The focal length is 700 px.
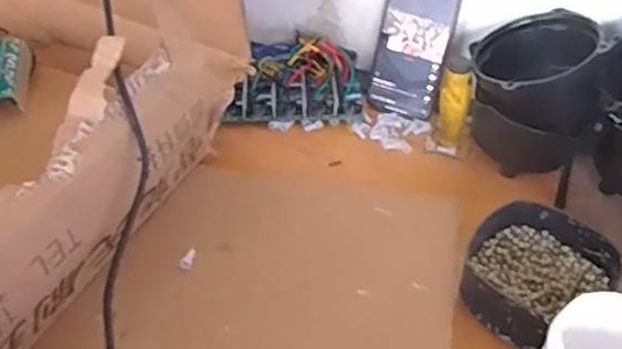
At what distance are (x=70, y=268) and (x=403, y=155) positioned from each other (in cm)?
35.6

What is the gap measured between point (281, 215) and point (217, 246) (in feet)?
0.220

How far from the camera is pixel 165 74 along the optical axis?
57.3cm

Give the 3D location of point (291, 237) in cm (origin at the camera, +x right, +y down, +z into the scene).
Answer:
(-1.6, 5.6, 62.7)

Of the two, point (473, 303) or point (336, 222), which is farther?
point (336, 222)

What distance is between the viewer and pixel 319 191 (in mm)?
677

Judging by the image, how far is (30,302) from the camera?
489mm

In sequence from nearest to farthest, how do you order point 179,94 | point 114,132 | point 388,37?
point 114,132 → point 179,94 → point 388,37

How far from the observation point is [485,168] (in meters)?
0.719

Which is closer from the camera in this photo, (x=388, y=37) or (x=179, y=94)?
(x=179, y=94)

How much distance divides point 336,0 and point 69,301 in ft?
1.468

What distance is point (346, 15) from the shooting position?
0.816 meters

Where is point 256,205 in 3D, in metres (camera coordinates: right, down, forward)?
(-0.049, 0.029, 0.658)

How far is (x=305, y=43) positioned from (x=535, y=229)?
348 mm

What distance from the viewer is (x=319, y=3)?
32.49 inches

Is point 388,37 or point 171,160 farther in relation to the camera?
point 388,37

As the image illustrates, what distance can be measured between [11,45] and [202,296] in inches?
12.34

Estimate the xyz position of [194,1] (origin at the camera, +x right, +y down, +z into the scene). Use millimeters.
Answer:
(-103, -156, 643)

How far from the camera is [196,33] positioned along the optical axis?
66.1 centimetres

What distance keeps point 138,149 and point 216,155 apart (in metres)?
0.153

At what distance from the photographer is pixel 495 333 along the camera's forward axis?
546 mm

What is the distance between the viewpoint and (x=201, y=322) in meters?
0.553

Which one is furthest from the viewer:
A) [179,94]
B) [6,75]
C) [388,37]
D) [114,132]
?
[388,37]
